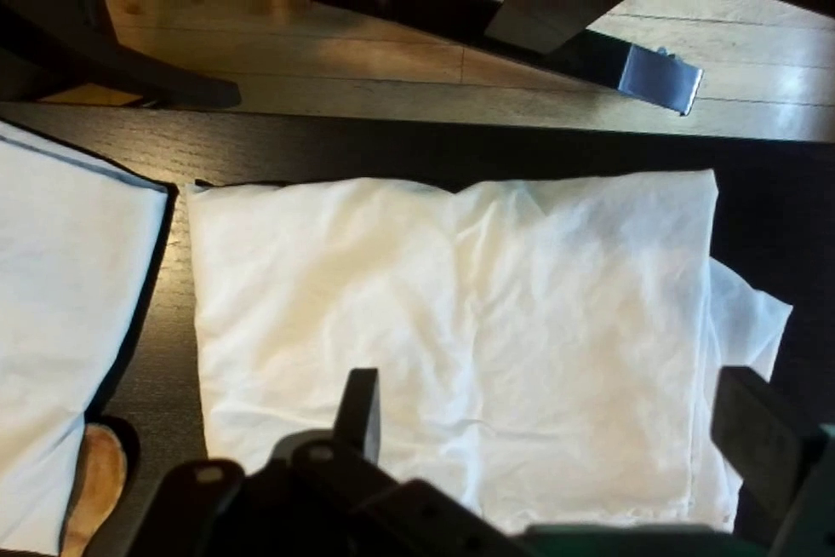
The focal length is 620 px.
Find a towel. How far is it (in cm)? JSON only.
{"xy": [544, 313], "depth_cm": 39.6}
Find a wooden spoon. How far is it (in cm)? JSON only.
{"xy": [101, 458], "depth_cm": 41.1}
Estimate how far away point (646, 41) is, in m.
1.141
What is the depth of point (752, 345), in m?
0.425
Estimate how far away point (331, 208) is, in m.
0.376
